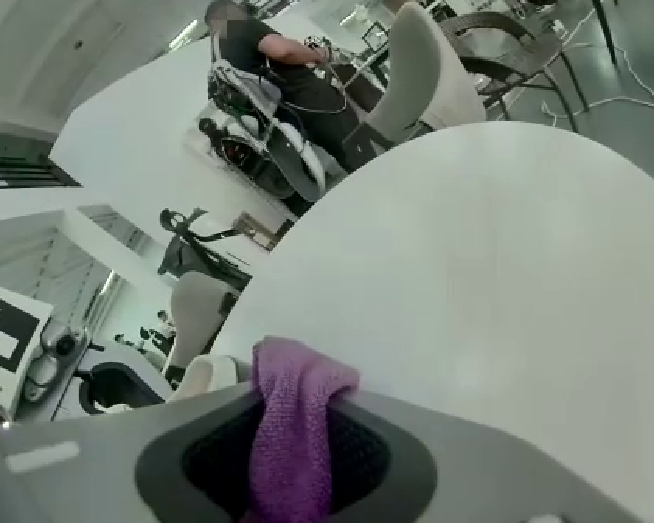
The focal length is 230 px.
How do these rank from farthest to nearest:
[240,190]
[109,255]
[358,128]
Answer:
[240,190]
[109,255]
[358,128]

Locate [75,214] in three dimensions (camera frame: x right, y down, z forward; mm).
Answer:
(-2802, -559, 1748)

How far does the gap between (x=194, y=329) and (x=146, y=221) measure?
271.2cm

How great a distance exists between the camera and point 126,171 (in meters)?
2.43

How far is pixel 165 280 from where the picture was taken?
7.287 feet

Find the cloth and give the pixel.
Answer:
[291,446]

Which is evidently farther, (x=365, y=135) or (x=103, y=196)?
(x=103, y=196)

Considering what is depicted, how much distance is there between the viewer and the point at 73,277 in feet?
9.30

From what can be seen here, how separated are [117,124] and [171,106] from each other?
33.35 inches

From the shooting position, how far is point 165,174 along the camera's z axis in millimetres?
2619

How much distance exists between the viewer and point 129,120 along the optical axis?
2276 mm

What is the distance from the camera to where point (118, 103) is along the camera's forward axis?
7.080 ft

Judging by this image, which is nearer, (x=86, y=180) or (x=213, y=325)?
(x=213, y=325)

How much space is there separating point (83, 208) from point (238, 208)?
2.05 metres

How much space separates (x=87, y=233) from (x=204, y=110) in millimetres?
2109

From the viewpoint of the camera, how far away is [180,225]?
147.4cm

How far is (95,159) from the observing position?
7.294ft

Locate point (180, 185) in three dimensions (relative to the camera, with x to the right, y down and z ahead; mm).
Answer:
(-1939, -1050, 2720)
